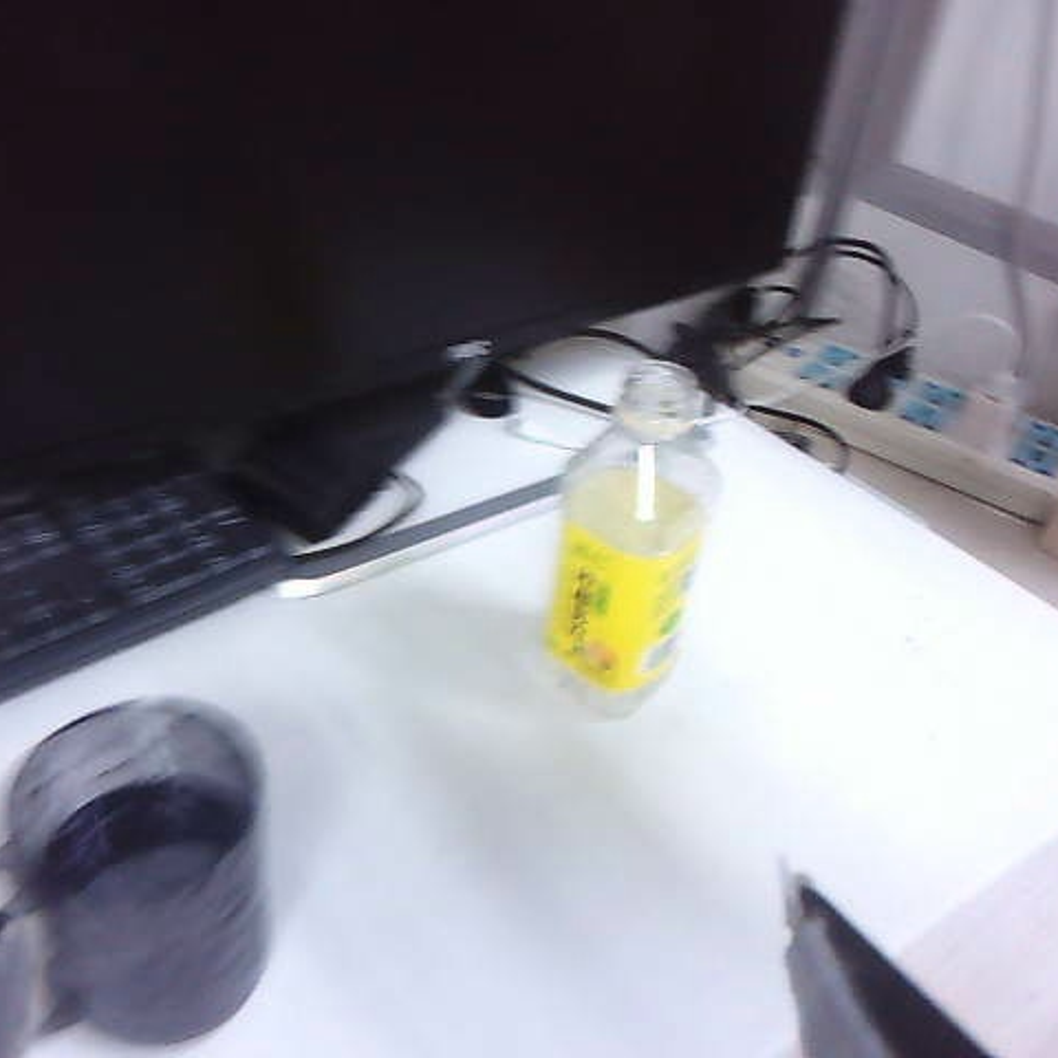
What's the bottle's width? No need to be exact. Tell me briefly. Maybe 57 millimeters.
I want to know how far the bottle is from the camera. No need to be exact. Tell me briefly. It's roughly 404 millimeters from the lens.
